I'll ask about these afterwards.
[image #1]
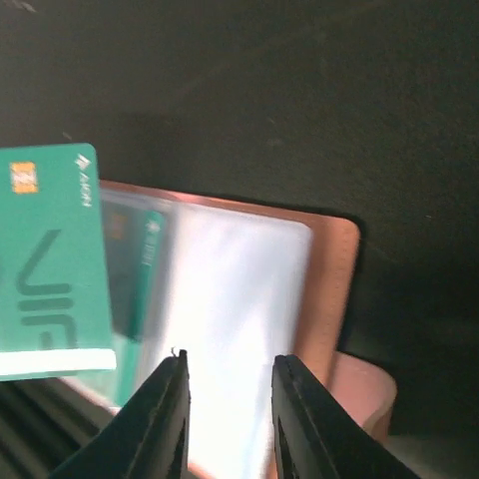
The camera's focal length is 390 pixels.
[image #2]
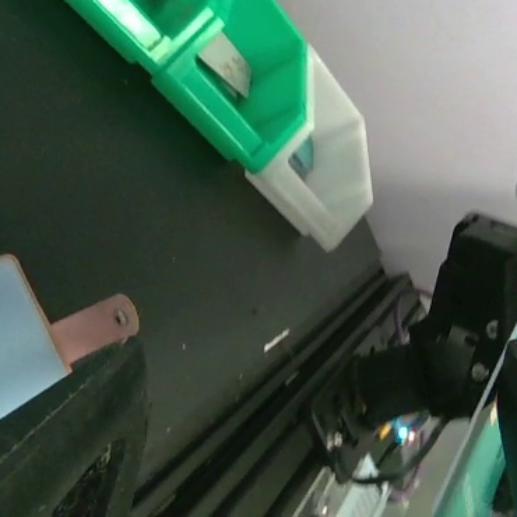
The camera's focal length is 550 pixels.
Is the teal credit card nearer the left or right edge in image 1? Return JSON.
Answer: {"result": "left"}
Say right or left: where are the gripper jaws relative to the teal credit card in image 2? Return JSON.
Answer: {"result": "left"}
